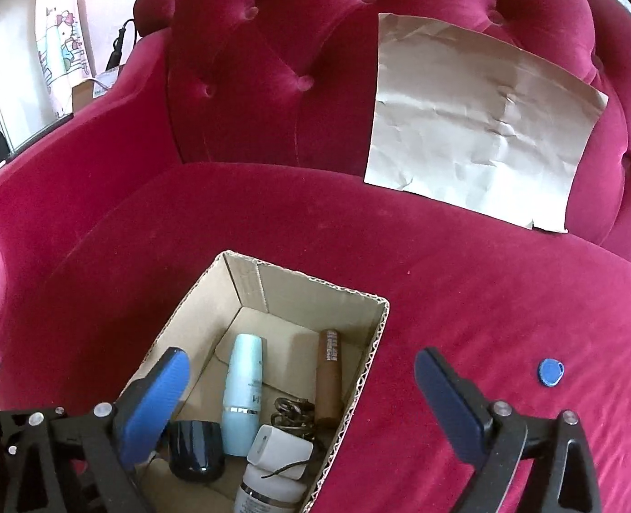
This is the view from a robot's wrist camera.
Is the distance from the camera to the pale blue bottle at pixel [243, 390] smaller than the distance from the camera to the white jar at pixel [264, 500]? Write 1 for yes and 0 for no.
0
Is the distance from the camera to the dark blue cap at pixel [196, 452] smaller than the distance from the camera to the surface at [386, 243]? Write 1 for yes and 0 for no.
1
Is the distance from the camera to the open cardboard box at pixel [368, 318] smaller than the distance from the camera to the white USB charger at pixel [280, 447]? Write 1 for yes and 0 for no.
0
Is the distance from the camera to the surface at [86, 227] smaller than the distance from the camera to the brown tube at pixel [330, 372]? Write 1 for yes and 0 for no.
0
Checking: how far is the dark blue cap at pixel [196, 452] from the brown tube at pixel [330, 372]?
0.103 m
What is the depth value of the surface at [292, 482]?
0.123 m
